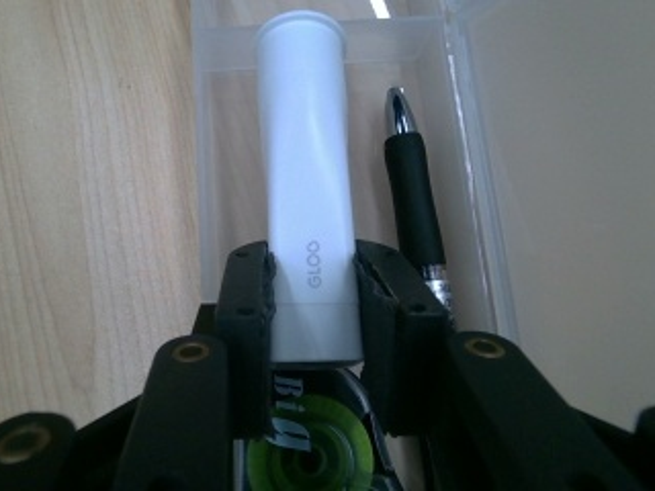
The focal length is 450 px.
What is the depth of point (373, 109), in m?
0.140
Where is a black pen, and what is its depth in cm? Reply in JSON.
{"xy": [412, 201], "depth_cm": 12.4}
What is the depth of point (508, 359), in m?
0.066
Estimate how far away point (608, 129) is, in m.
0.140
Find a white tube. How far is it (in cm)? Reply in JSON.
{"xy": [306, 185], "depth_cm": 9.9}
